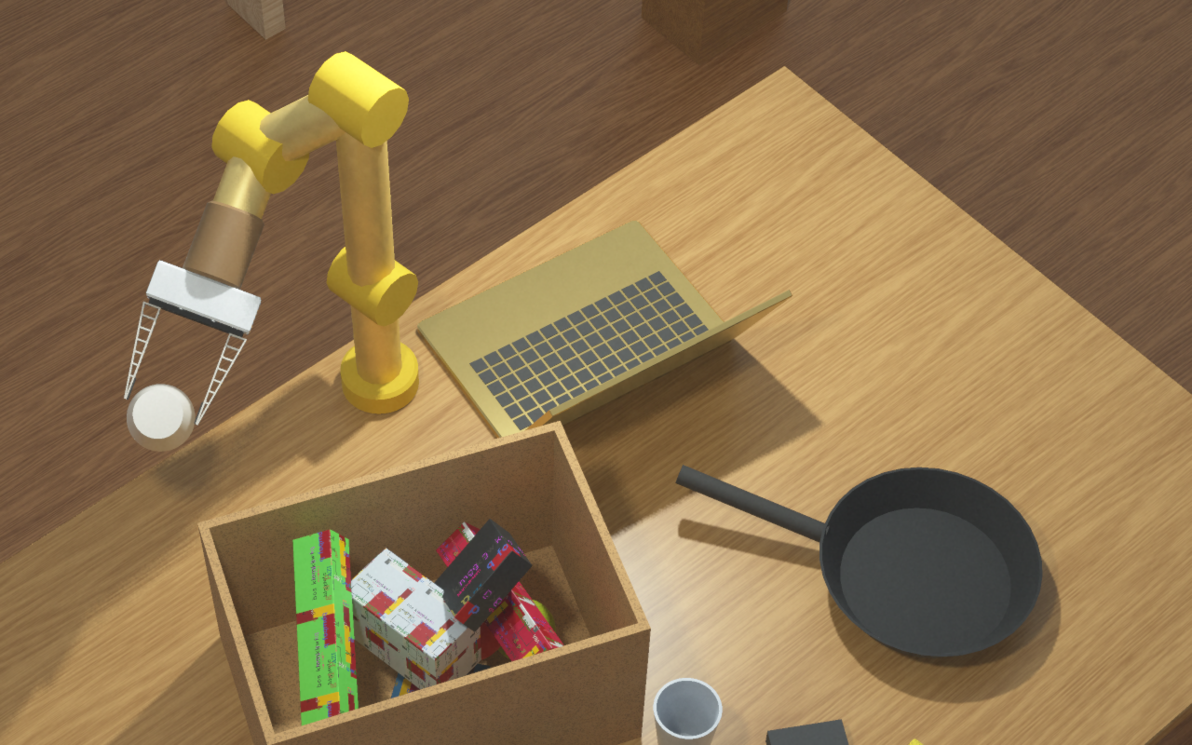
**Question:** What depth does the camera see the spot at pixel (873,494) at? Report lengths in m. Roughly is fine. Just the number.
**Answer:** 2.6

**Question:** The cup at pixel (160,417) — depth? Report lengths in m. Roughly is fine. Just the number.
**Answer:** 2.3

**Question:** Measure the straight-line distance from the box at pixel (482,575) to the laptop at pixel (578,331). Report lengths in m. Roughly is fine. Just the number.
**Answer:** 0.5

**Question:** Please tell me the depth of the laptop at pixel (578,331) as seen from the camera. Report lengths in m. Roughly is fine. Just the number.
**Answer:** 2.7

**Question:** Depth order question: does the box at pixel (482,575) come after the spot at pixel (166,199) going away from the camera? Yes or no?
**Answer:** no

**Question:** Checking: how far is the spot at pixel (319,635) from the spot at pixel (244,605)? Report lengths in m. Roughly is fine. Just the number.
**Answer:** 0.2

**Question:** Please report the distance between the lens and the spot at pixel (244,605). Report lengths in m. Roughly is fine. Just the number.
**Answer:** 2.4

